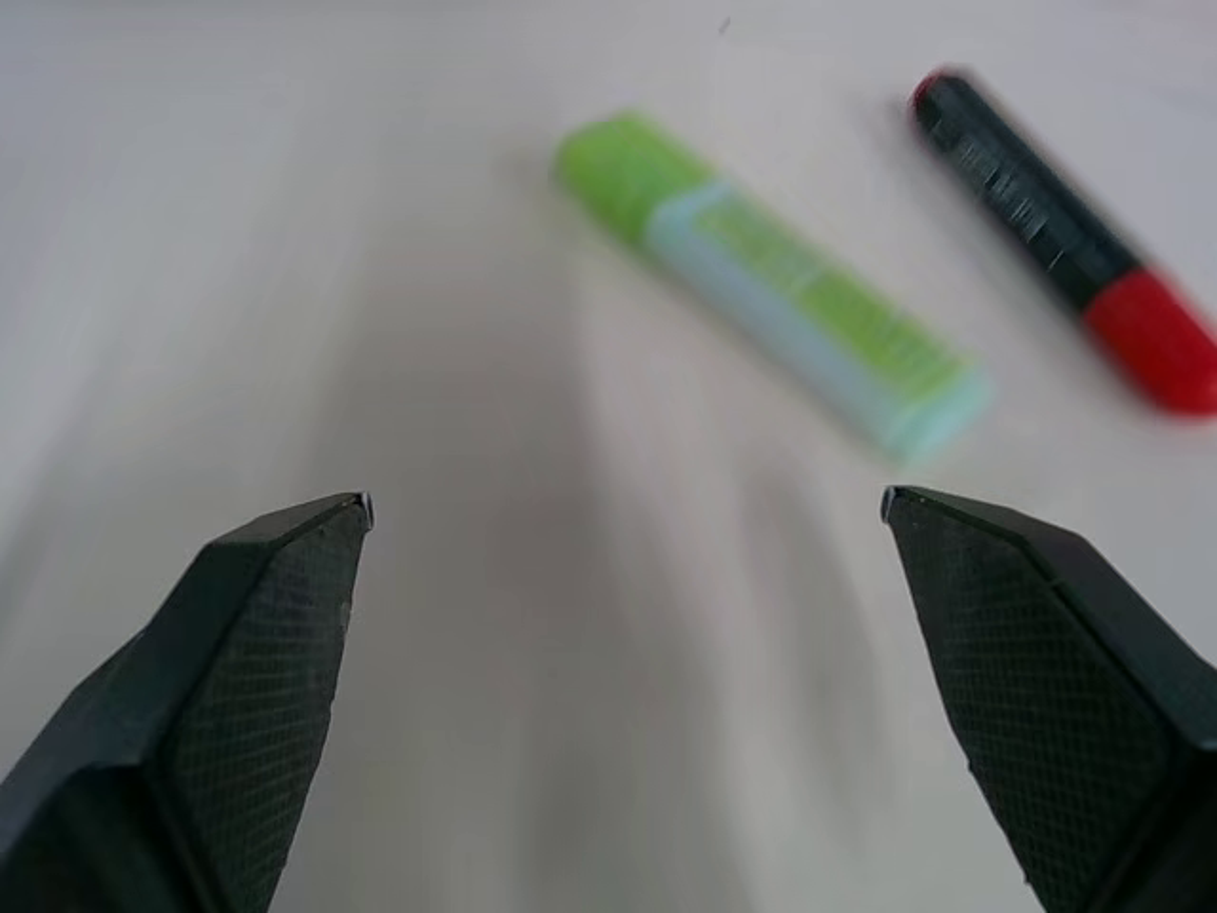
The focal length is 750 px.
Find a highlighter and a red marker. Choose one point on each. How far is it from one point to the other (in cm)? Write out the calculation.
Highlighter: pixel (771, 286), depth ≈ 16.3 cm
Red marker: pixel (1065, 236), depth ≈ 18.0 cm
Offset across the image ≈ 7.8 cm
Depth offset = 18.0 - 16.3 = 1.7 cm
Straight-line distance = √(offset across the image² + depth offset²) = √(7.8² + 1.7²) = 8.0 cm
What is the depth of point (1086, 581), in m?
0.067
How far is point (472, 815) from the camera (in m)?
0.103
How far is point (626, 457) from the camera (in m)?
0.146
